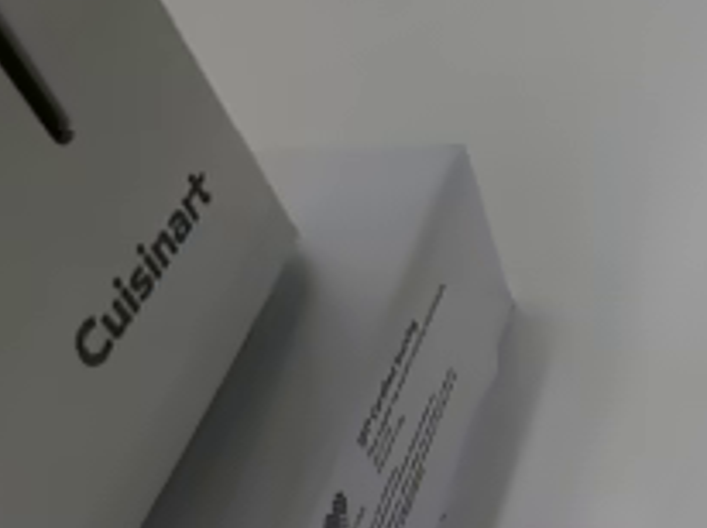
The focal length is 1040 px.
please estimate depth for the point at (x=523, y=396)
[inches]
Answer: 10.3 in.
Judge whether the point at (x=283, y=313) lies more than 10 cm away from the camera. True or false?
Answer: True.
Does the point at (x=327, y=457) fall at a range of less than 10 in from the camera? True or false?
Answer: True.
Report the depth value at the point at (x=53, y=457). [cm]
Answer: 15.8 cm.
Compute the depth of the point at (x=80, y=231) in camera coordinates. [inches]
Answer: 6.5 in.
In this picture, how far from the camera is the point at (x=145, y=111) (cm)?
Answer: 17.8 cm.
